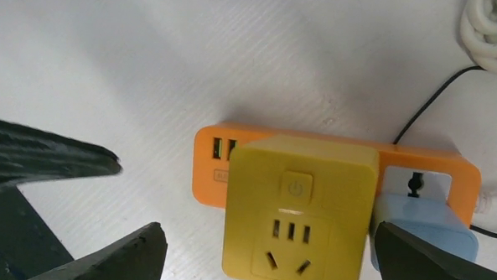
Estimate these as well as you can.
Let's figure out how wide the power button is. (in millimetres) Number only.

11

